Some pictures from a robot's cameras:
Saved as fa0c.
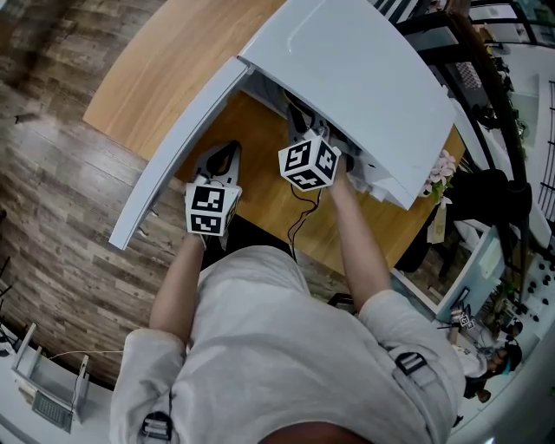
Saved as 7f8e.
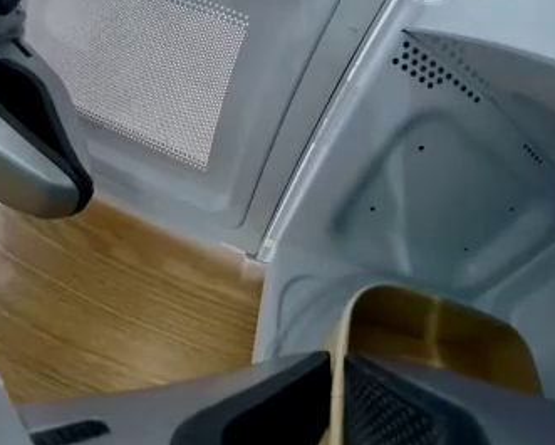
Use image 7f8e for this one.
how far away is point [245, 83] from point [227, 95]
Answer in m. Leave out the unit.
0.02

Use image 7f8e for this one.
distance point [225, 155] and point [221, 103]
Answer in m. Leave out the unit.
0.04

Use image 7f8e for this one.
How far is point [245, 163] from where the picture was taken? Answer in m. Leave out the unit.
0.20

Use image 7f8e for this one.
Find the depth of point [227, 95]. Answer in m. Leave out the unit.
0.17

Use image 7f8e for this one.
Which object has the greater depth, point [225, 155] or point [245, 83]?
point [225, 155]

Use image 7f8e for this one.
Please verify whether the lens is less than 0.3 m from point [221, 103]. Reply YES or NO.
YES.

